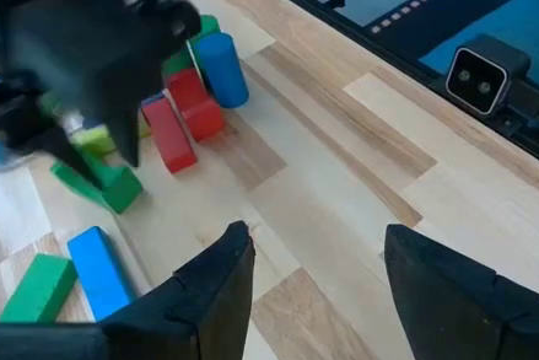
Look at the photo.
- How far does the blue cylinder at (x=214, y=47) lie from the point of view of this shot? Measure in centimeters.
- Its depth is about 32.0 centimeters.
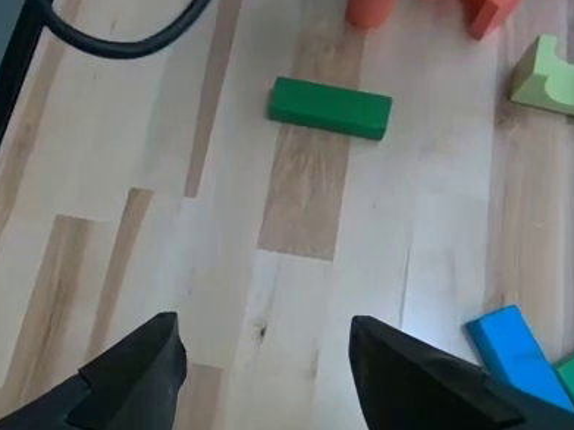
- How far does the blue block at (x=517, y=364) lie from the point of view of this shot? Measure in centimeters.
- Its depth is about 24.5 centimeters.
